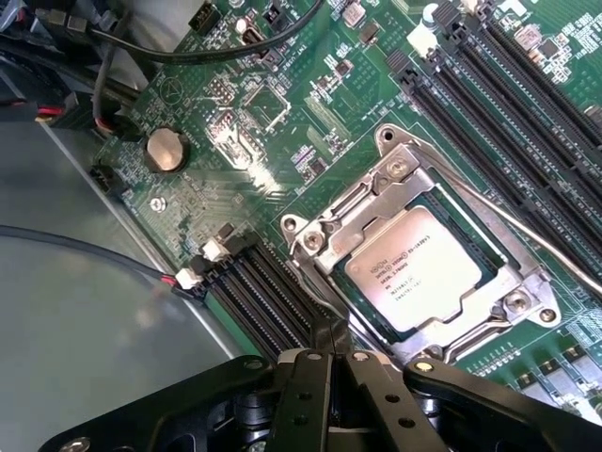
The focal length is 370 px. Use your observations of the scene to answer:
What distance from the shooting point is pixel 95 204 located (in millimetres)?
181

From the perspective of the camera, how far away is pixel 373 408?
80 millimetres

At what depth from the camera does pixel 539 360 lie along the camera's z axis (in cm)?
14.7

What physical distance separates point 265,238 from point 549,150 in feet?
0.39

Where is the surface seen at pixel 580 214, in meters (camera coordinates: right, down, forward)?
(0.100, -0.006, 0.131)

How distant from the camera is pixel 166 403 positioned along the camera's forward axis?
0.272 feet

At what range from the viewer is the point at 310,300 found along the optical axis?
16.9 centimetres

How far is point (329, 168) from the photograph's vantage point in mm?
159

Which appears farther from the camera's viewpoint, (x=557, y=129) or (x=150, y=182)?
(x=150, y=182)

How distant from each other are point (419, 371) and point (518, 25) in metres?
0.12

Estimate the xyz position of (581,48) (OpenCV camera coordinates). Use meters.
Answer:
(0.098, -0.063, 0.127)

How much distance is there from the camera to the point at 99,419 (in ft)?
0.25

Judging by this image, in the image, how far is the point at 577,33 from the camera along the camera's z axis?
12.7 centimetres

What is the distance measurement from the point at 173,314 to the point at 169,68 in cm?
11.6

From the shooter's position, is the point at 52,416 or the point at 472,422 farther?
the point at 52,416

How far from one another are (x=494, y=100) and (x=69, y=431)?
0.16 metres

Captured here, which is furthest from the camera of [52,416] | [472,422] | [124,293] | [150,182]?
[150,182]

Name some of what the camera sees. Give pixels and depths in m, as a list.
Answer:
- socket (325, 239): 0.160 m
- cpu (419, 273): 0.148 m
